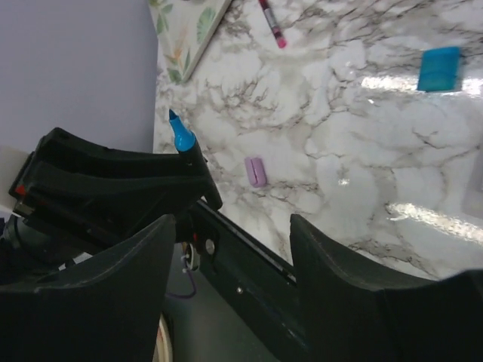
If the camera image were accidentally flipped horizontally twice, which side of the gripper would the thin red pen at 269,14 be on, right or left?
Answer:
right
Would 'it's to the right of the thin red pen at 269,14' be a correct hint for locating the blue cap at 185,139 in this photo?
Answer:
no
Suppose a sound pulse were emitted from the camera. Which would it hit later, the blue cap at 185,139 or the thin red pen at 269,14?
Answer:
the thin red pen
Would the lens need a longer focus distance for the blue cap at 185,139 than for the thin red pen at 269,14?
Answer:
no
